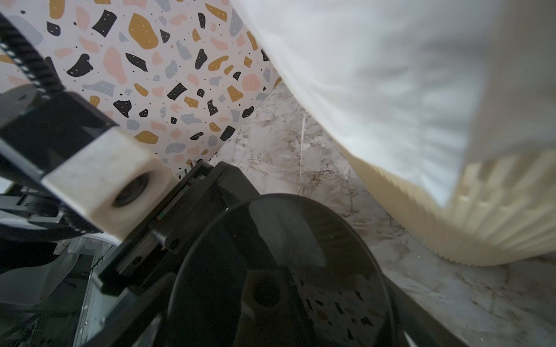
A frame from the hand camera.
With depth held fixed, what translation aligns the gripper with the cream ribbed bin @ (495,227) (metres)? Positive means right and down. 0.106, -0.024
Project the fingertip-to-cream ribbed bin @ (495,227) vector onto the approach axis: how long is it (metres)? 0.011
